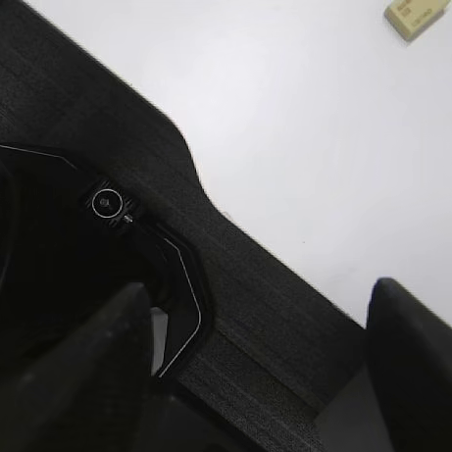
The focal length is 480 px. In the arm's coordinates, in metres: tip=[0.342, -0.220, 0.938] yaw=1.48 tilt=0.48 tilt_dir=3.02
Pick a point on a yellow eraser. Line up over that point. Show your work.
Yellow eraser: at (408, 15)
Spot straight below the gripper: (249, 252)
Error right in the picture ≈ 0.088 m
Error up in the picture ≈ 0.148 m
Picture right, in the arm's axes = (cos(yaw), sin(yaw)) = (cos(1.48), sin(1.48)) = (0.091, 0.996)
Picture up, in the arm's axes = (-sin(yaw), cos(yaw)) = (-0.996, 0.091)
Move = error right × picture right + error up × picture up = 0.088 × (0.091, 0.996) + 0.148 × (-0.996, 0.091) = (-0.139, 0.101) m
New position = tip + move = (0.342, -0.220) + (-0.139, 0.101) = (0.203, -0.119) m
Distance to move = √((-0.139)² + 0.101²) = 0.172 m
Already lined up (within 0.02 m)? 0.172 ≥ 0.02, so no
